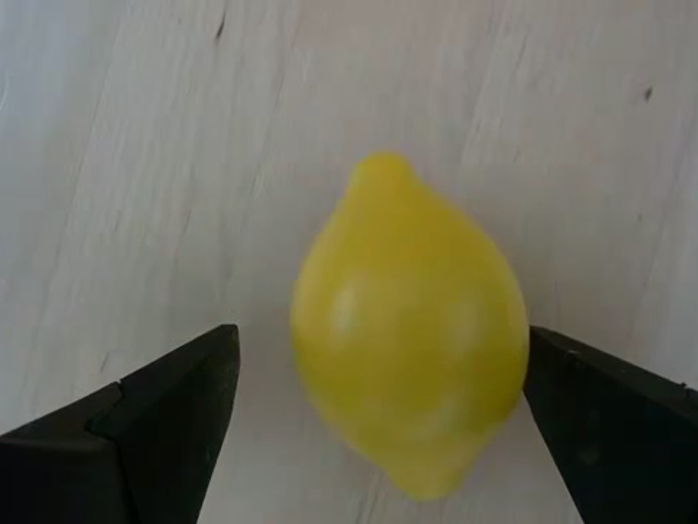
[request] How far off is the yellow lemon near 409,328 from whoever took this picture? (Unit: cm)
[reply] Approx. 7.9 centimetres
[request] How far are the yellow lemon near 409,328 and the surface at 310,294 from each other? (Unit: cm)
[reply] Approx. 2.0 centimetres
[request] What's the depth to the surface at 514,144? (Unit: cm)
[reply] Approx. 11.1 centimetres
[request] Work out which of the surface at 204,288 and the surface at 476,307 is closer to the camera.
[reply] The surface at 476,307
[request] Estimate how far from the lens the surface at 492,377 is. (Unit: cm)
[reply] Approx. 8.1 centimetres
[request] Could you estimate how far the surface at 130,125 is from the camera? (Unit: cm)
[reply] Approx. 11.7 centimetres
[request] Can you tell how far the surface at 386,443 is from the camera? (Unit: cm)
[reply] Approx. 8.3 centimetres
